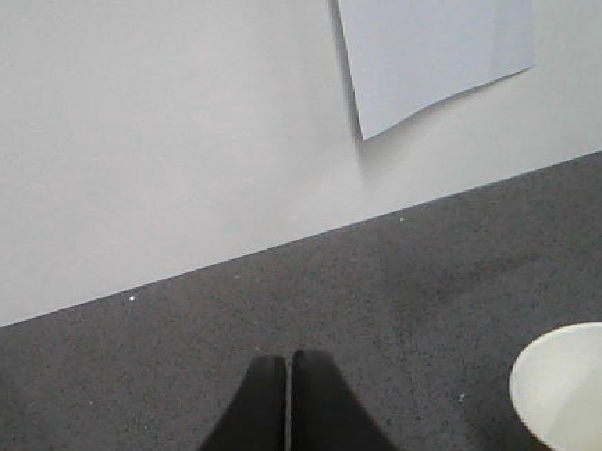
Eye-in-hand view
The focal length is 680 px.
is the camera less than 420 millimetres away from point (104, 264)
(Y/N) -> N
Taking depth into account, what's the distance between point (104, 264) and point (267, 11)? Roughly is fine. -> From point (104, 264) to point (267, 11) it is 291 millimetres.
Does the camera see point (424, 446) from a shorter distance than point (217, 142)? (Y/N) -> Y
